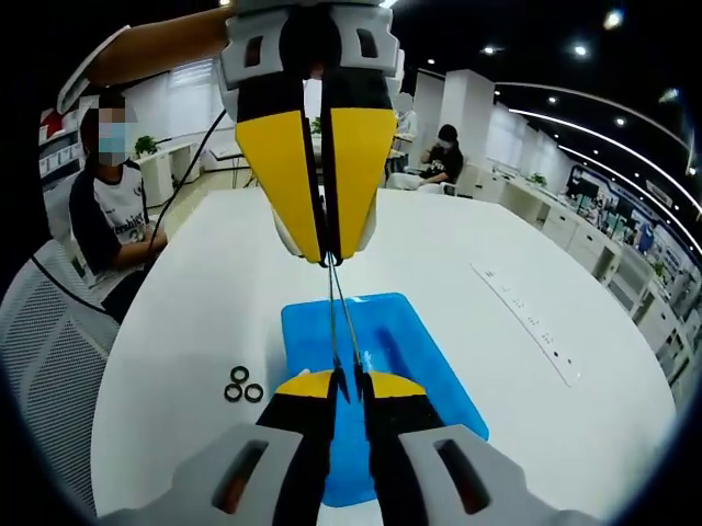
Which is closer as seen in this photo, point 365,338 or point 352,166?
point 352,166

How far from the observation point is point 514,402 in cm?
17.6

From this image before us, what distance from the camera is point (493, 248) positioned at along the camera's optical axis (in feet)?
1.596

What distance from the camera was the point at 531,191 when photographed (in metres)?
2.223

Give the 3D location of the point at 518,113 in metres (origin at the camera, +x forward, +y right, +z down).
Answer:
(3.456, 3.855, -3.619)

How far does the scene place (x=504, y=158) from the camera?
4049mm

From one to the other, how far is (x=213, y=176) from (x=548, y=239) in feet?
15.466

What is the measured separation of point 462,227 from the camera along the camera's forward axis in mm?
562

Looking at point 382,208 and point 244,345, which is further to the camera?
point 382,208

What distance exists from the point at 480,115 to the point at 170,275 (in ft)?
15.858

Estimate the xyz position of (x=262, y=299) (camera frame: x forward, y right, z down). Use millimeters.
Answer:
(272, -112, 39)

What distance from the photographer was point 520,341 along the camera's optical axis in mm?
252

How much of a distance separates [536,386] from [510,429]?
7.9 cm

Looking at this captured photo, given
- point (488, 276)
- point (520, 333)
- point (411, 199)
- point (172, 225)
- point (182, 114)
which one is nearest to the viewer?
point (520, 333)

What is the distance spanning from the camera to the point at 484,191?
2781mm

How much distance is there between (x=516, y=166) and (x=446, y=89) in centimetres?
262.0

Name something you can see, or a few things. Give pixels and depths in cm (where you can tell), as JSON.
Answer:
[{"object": "tweezers", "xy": [332, 315]}, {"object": "worktop", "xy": [166, 328], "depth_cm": 20.3}, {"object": "container", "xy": [412, 355], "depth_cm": 20.2}]

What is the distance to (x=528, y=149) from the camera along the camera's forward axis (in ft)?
12.943
